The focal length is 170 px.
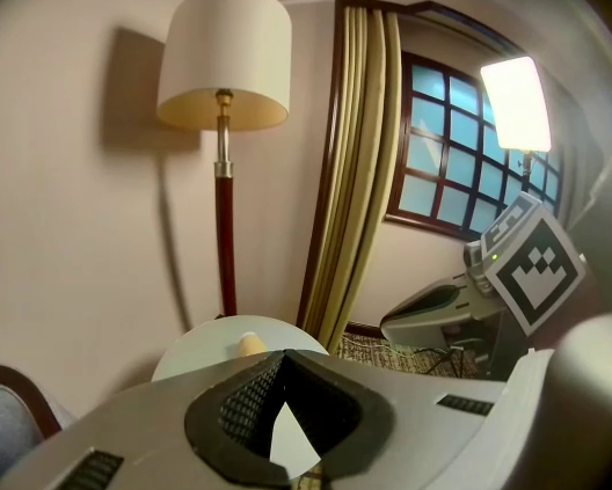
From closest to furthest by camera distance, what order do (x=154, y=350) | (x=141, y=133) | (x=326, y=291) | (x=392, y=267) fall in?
1. (x=141, y=133)
2. (x=154, y=350)
3. (x=326, y=291)
4. (x=392, y=267)

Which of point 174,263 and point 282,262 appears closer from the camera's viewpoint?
point 174,263

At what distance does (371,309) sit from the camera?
1.250m

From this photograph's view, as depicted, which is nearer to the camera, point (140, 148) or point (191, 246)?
point (140, 148)

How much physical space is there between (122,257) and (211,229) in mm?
524

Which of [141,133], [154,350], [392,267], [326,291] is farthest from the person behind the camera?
[392,267]

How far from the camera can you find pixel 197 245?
79.3 cm

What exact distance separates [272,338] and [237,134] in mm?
929

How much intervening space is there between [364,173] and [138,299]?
108.6 centimetres

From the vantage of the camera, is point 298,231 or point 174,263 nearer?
point 174,263

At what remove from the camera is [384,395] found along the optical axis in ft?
0.157

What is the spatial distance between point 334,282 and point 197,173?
0.897 m

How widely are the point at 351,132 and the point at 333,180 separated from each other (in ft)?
0.812

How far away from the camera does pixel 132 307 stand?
430 mm

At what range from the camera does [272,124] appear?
0.582 m

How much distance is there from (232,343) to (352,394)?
51.0 cm

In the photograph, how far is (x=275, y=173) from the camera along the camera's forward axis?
80.7cm

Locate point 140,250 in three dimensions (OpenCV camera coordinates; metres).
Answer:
(-0.584, 0.007, 0.463)

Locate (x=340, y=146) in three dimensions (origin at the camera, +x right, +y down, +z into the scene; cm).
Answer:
(16.3, -45.1, 76.0)

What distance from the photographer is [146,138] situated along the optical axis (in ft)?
1.308

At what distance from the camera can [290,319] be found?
1.040 metres

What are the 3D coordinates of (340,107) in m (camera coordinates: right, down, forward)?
(0.170, -0.628, 0.700)

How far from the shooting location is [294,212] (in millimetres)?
849
